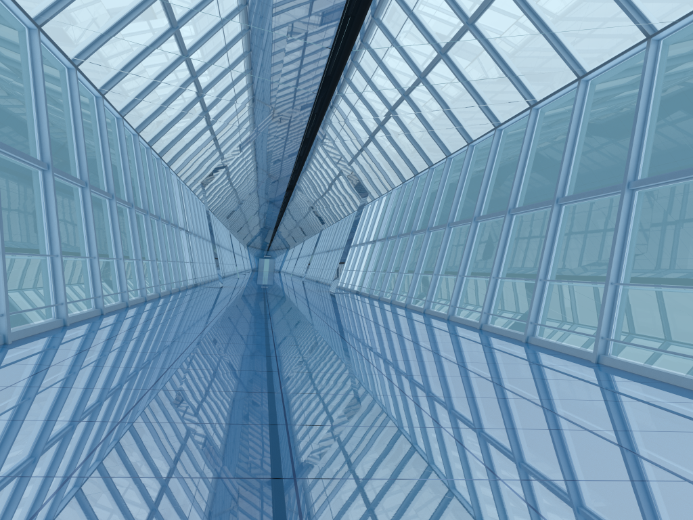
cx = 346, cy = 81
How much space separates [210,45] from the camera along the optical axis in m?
8.12

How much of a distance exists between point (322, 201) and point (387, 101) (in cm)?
1715

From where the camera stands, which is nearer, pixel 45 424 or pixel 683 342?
pixel 45 424

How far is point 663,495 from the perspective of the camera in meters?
2.70

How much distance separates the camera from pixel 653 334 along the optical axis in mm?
35792

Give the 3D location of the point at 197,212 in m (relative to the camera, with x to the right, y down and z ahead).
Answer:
(-6.38, 5.62, 24.59)

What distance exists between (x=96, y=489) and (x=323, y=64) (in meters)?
5.72

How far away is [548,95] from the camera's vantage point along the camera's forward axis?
454 inches

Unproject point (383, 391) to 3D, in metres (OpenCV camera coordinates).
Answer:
(0.31, 2.57, 4.76)

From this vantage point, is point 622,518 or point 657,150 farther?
point 657,150

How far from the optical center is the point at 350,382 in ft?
16.6

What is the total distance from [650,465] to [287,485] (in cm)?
202

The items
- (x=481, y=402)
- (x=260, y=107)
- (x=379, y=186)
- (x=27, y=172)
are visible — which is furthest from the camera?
(x=27, y=172)

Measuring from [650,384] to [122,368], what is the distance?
5098 millimetres

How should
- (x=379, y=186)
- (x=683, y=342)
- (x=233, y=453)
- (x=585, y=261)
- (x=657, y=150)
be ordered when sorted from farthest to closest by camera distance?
(x=657, y=150)
(x=683, y=342)
(x=585, y=261)
(x=379, y=186)
(x=233, y=453)

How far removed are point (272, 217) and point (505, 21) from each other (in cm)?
2787

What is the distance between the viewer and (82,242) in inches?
896

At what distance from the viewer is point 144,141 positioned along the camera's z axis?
58.6 ft

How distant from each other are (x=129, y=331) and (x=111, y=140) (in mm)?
21983

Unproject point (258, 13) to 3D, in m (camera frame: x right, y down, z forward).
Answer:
(-1.03, -0.80, 6.69)

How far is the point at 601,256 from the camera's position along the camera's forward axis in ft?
115

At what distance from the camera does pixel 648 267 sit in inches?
1461

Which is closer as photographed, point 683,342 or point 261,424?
point 261,424
